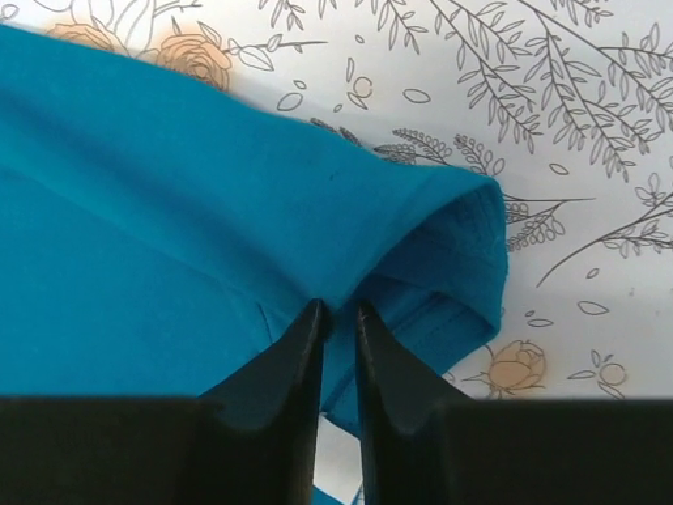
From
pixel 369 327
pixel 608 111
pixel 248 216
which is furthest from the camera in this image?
pixel 248 216

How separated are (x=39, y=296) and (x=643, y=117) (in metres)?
0.21

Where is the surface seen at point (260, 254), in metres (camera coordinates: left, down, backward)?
(0.025, 0.001, -0.169)

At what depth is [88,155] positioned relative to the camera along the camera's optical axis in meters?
0.17

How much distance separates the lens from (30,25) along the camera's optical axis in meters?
0.17

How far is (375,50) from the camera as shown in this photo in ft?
0.50

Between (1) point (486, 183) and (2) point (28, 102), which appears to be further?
(2) point (28, 102)

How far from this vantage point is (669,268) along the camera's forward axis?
0.15 meters

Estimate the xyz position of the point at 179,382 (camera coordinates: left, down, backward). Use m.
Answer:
(0.059, 0.049, -0.193)

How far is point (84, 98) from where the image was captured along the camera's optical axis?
16.9 centimetres

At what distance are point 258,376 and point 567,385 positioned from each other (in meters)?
0.12

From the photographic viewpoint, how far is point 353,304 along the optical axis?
163mm

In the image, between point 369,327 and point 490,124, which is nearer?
point 369,327

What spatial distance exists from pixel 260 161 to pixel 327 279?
0.04 metres

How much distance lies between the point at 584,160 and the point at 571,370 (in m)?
0.07

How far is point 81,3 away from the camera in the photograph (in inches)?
6.56

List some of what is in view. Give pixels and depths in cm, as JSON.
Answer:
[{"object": "white label", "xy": [340, 474], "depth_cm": 19.2}, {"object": "teal shirt", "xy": [120, 225], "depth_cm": 17.8}]

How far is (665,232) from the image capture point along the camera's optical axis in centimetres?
14.9
